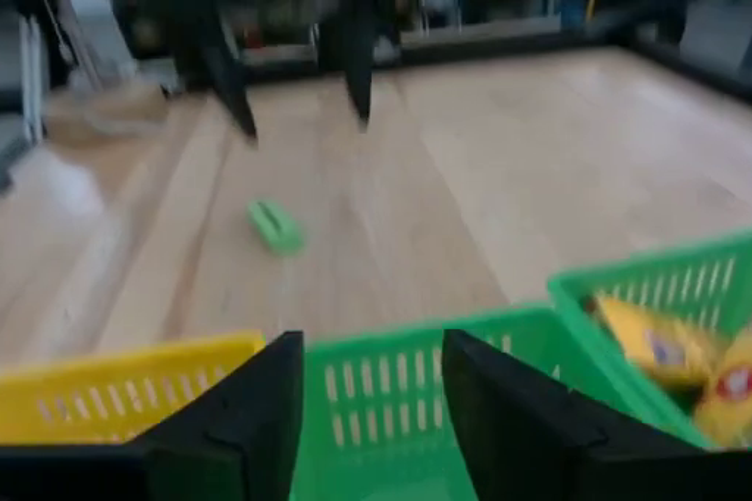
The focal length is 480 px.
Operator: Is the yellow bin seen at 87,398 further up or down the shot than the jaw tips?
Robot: The yellow bin seen at 87,398 is further down in the shot.
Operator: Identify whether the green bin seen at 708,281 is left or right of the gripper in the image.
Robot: It's right for the green bin seen at 708,281.
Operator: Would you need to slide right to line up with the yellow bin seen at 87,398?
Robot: Nope.
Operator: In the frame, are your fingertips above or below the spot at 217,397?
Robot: In the frame, the fingertips are above the spot at 217,397.
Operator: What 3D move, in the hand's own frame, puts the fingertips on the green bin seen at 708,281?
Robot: Shift 0.157 metres to the right, 0.023 metres down and 0.096 metres forward.
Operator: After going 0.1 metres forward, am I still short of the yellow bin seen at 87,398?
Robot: Nope.
